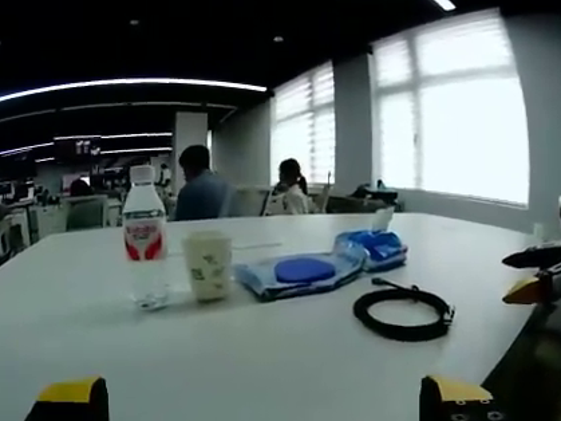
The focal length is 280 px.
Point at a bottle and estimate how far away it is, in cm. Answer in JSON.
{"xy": [143, 212], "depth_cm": 30.6}
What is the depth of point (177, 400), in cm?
18.5
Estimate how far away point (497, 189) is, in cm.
167.1
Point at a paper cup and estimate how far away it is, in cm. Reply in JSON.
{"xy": [205, 248], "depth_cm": 34.4}
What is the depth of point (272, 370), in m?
0.228
